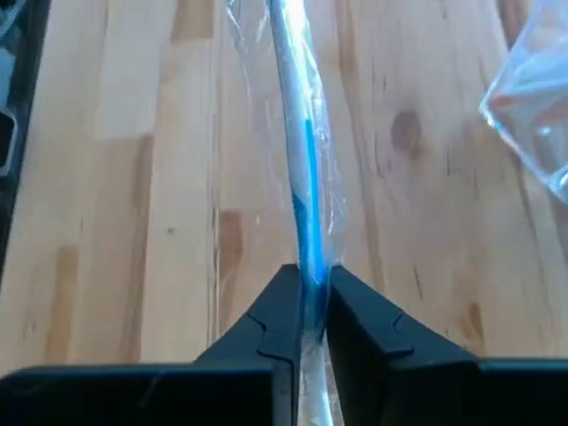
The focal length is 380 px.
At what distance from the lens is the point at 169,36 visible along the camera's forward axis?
26.5 centimetres

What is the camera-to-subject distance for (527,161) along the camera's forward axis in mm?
203

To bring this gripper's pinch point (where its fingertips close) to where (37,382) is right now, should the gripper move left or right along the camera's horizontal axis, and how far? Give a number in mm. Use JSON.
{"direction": "left", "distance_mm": 31}

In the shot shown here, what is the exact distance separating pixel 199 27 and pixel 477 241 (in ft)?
0.734

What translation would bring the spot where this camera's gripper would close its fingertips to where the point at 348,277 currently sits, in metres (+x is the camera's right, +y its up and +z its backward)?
(0.007, 0.002, 0.014)

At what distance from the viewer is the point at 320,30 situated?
0.247 m

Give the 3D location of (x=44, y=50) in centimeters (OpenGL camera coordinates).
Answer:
(-17.9, 12.1, -27.9)

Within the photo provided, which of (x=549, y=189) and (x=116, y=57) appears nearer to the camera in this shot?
(x=549, y=189)

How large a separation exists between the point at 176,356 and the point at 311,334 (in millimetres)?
129

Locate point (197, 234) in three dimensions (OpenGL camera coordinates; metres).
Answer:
(-0.050, -0.013, -0.219)

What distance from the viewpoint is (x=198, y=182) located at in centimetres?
22.8

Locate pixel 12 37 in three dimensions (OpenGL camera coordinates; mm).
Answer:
(-203, 131, -279)

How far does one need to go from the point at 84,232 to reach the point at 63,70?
0.128m

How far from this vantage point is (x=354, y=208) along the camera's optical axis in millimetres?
209

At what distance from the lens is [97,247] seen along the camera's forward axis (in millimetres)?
226

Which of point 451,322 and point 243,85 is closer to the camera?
point 451,322

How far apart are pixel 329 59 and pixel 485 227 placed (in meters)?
0.135

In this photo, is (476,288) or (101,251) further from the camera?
(101,251)

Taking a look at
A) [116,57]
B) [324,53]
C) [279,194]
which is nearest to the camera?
[279,194]

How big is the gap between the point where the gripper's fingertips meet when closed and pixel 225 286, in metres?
0.108

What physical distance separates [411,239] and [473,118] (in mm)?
79

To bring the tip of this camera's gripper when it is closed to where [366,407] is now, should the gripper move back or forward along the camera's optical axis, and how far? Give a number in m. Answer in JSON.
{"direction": "back", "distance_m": 0.041}

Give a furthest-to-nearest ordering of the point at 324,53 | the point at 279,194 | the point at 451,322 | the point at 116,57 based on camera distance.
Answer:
the point at 116,57 > the point at 324,53 > the point at 279,194 > the point at 451,322

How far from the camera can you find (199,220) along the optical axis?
8.70 inches

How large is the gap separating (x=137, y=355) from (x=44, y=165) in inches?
5.63

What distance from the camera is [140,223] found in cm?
22.7

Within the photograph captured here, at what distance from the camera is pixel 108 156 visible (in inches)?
9.59
